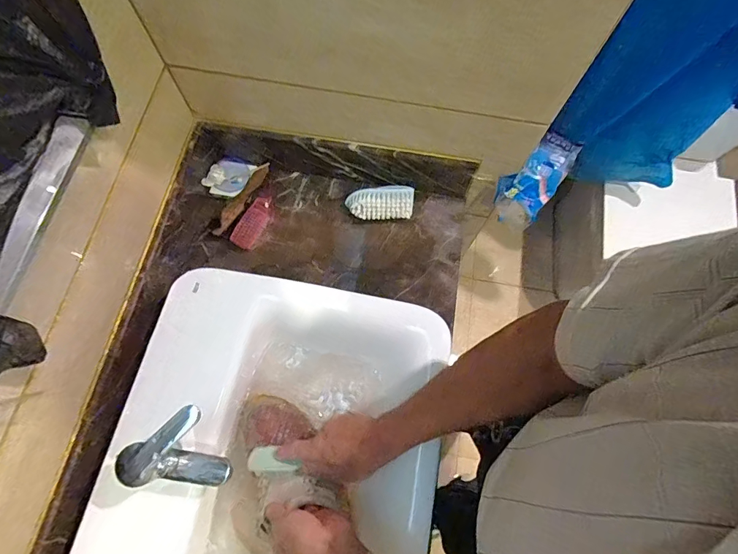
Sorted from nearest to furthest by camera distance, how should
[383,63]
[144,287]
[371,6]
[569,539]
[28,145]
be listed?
1. [569,539]
2. [28,145]
3. [371,6]
4. [383,63]
5. [144,287]

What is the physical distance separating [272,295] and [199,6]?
0.410 m

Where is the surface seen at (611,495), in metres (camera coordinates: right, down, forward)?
(0.142, 0.128, 0.237)

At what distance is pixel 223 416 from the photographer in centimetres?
65.6

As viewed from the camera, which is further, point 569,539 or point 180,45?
point 180,45

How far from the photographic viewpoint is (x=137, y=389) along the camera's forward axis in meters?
0.624

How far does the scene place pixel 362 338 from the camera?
664mm

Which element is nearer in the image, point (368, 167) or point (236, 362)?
point (236, 362)

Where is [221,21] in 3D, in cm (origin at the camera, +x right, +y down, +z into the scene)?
(-19.6, -33.8, 53.6)

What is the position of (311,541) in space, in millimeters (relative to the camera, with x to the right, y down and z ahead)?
(-63, 292, 448)

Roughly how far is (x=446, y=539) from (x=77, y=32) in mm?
999

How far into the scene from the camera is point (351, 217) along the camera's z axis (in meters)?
0.796

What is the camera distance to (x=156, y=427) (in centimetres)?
61.7

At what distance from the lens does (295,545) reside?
1.483 feet

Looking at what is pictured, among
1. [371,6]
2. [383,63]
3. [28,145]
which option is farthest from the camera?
[383,63]

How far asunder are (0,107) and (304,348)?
47.2 centimetres

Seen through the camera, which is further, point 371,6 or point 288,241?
point 288,241

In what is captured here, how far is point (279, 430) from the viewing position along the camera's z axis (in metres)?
0.634

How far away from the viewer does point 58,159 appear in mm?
436

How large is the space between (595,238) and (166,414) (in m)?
1.399

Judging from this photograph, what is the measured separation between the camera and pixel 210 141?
0.781 meters

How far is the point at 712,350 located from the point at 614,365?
0.094m

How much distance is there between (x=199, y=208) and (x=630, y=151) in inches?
39.34
